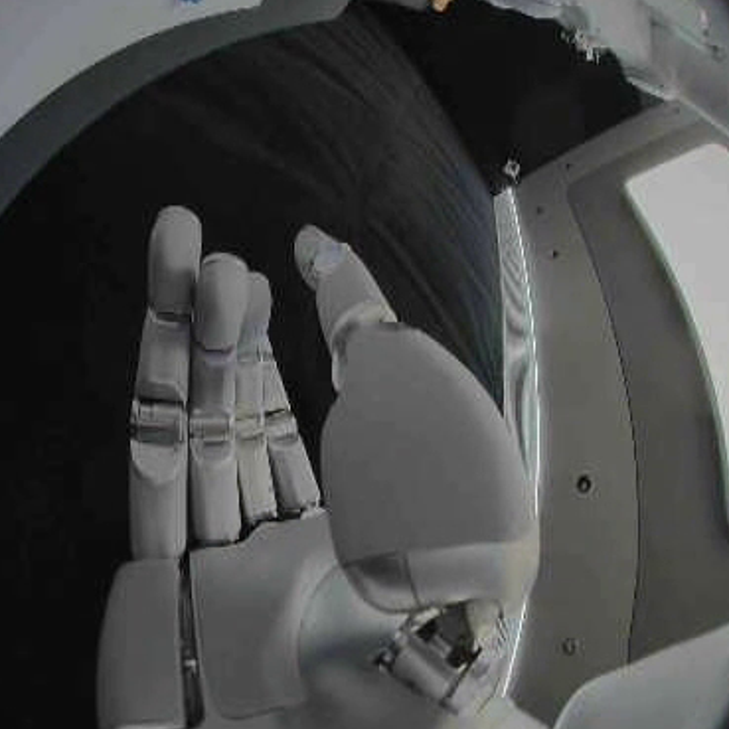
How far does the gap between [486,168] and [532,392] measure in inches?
77.17

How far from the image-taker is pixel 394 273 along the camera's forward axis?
107.3 cm

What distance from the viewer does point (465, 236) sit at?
5.625ft

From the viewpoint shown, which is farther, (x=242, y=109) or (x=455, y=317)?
(x=455, y=317)

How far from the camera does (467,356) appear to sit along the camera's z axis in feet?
4.626

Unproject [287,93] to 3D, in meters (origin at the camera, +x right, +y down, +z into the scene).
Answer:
(-0.270, -0.855, 0.808)

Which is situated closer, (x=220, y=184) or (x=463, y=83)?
(x=220, y=184)

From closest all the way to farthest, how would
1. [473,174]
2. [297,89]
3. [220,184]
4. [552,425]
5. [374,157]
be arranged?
[220,184]
[297,89]
[374,157]
[552,425]
[473,174]

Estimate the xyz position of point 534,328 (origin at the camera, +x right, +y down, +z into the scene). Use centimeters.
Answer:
(128.5, -20.7, 180.8)

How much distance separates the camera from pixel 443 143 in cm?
182.6

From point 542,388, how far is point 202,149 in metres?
2.079

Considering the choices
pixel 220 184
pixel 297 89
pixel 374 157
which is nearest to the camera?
pixel 220 184

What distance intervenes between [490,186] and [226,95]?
282.7 cm

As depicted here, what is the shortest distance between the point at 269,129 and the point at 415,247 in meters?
0.771

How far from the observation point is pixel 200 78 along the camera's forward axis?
550 mm

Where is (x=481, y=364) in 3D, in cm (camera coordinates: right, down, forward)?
(70.7, 0.1, 155.1)

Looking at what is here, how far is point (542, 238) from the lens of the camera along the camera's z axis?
6.311 feet

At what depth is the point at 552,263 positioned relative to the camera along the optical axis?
178.1cm

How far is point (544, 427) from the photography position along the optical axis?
156.2 centimetres

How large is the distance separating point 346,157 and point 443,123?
1.619 meters

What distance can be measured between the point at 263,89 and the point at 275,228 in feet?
1.649

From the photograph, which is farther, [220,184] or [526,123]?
[526,123]

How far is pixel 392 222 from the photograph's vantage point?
112.3cm
